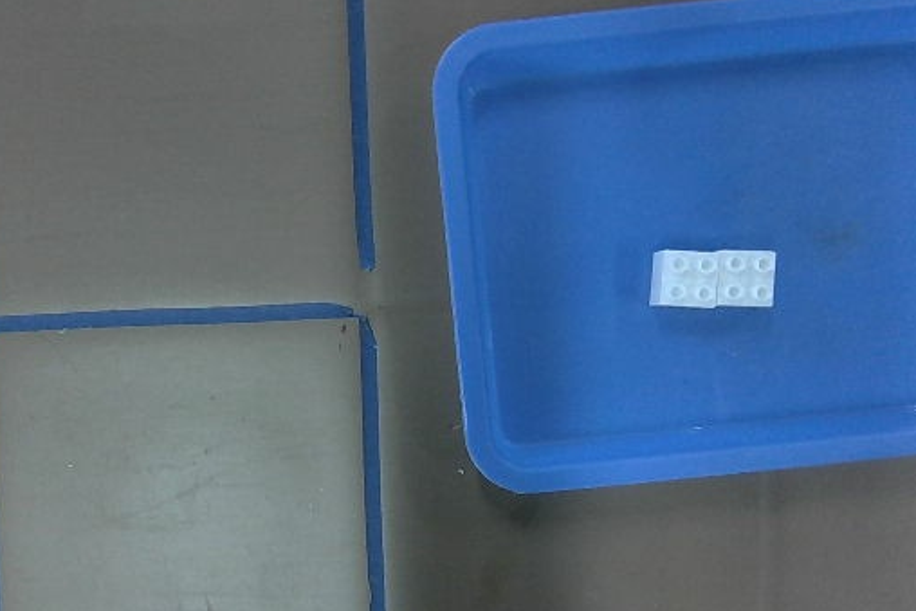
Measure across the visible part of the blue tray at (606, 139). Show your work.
Real size ~ 26.5 cm
Edges: (676, 6), (722, 472)
Size in the image = sqrt((722 - 676)**2 + (472 - 6)**2) = 468 px
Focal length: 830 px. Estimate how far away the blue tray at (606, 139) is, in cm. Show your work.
Distance from the camera = focal length * real size / size in the image = 830 * 26.5 / 468 = 47.0 cm
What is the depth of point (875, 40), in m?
0.49
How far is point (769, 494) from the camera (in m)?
0.51
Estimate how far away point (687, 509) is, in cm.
51.4
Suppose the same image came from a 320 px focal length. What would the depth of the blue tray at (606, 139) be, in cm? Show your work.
Distance from the camera = focal length * real size / size in the image = 320 * 26.5 / 468 = 18.1 cm
